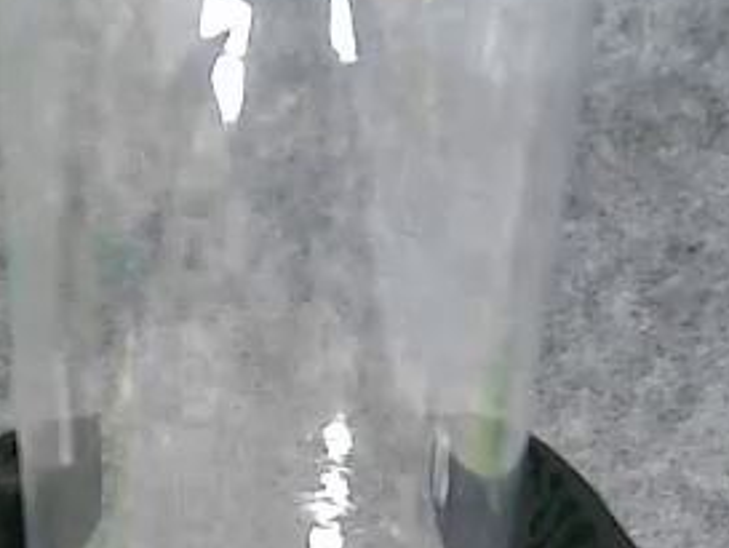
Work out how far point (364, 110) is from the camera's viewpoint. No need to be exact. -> 13cm
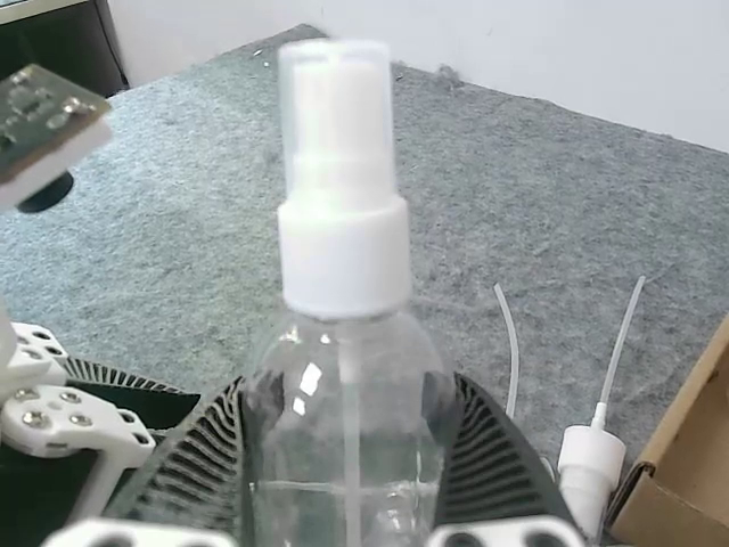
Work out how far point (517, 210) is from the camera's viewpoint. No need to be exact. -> 46cm
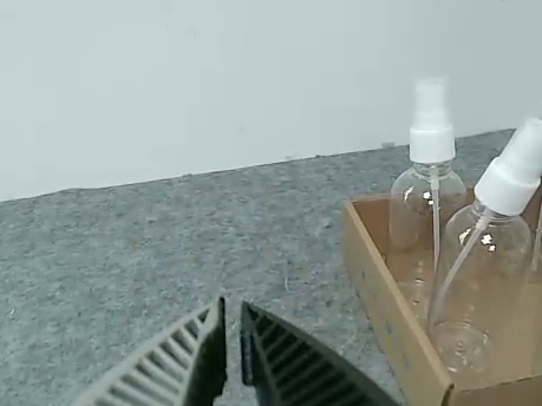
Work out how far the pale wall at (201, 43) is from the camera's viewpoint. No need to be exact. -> 43cm
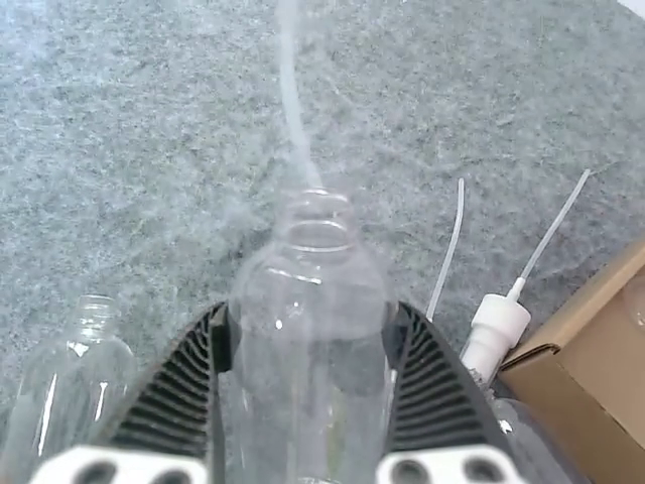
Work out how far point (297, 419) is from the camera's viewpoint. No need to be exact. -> 14cm
